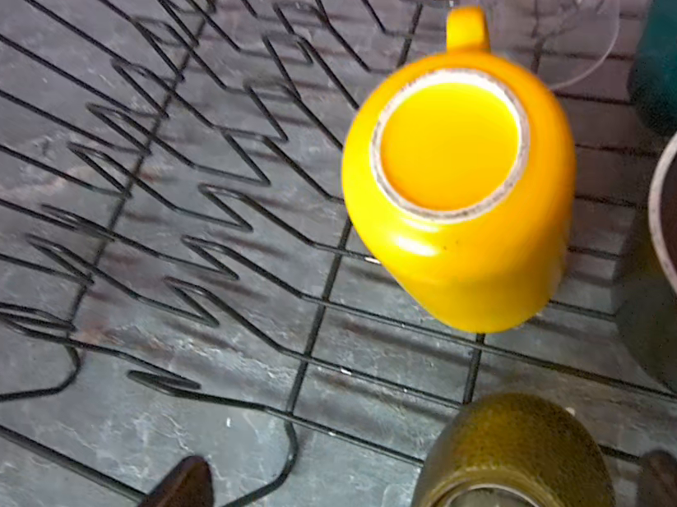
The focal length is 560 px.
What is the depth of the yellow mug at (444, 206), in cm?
17.5
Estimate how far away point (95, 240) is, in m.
0.357
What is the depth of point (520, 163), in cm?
17.0
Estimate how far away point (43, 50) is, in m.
0.442
